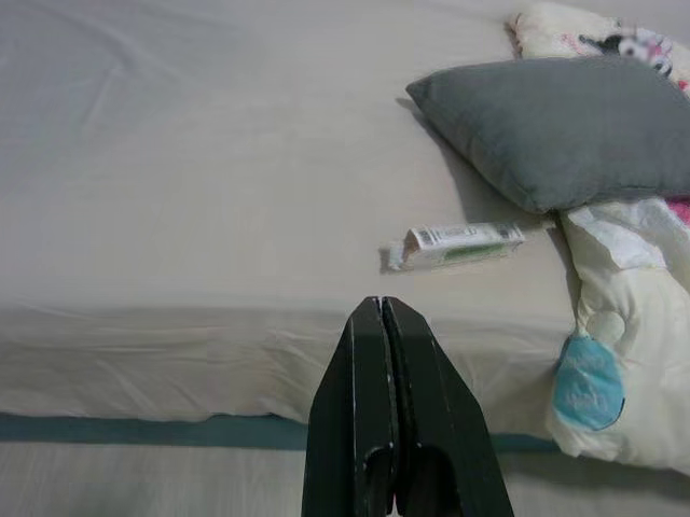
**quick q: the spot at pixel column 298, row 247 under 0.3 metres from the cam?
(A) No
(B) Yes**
(A)

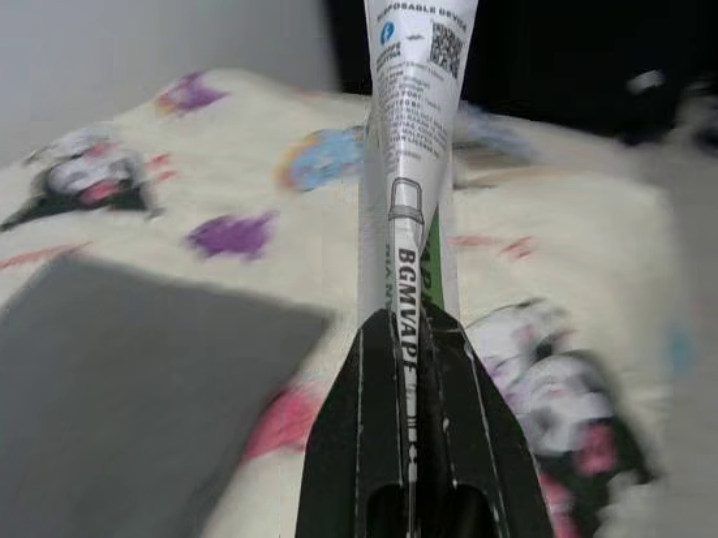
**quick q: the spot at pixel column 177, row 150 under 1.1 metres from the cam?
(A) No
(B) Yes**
(B)

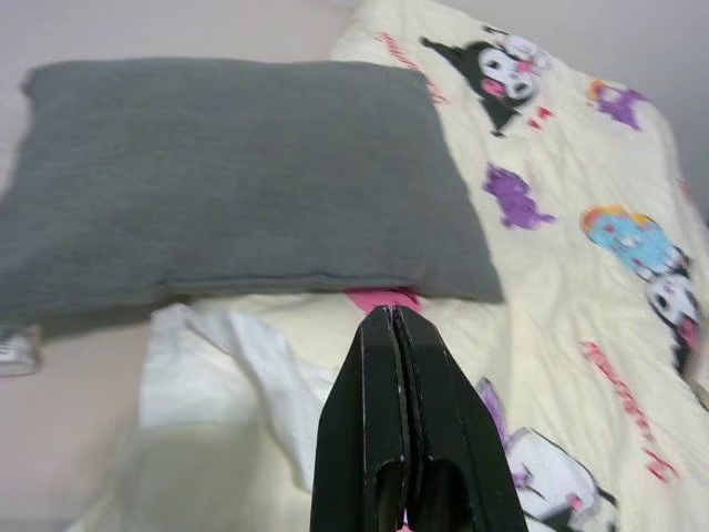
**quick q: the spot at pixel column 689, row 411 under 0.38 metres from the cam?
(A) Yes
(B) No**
(B)

